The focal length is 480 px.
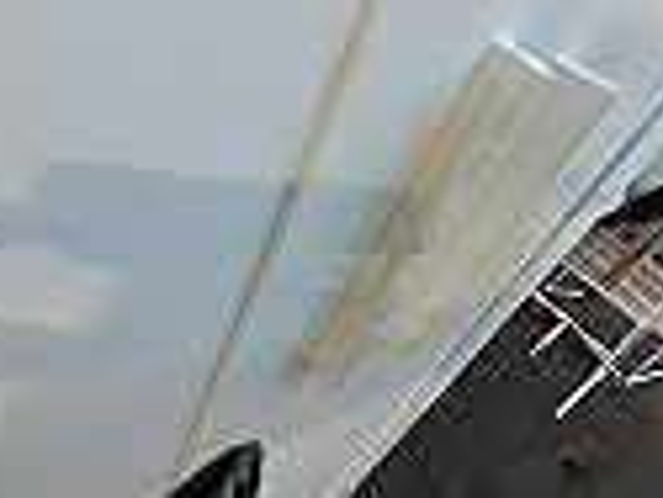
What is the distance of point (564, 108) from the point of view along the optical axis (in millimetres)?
225

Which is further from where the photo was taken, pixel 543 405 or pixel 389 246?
pixel 543 405

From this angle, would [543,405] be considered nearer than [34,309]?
No

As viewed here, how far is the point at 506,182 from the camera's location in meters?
0.252

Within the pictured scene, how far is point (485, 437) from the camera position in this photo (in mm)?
1510

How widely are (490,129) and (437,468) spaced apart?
1365mm

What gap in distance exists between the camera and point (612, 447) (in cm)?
167.6

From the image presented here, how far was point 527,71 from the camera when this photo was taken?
0.597 feet

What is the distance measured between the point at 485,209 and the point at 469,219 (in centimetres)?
1.0

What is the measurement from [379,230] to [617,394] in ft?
6.935

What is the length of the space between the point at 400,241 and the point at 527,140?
0.079 m

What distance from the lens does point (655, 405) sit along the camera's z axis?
195.5 centimetres

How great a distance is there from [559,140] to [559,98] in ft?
0.080

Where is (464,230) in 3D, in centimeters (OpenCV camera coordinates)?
(7.5, -1.0, 27.3)

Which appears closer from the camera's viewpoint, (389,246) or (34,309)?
(34,309)

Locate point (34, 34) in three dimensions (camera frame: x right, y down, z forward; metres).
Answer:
(-0.061, -0.044, 0.097)

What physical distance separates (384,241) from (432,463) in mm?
1304

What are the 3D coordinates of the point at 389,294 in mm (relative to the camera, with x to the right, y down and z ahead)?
(31, 24, 257)

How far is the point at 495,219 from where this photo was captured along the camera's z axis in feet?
0.885

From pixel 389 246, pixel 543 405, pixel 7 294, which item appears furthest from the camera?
pixel 543 405

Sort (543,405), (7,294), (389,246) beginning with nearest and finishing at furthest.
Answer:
1. (7,294)
2. (389,246)
3. (543,405)

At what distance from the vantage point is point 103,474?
26.0cm

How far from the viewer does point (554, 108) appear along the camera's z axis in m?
0.225
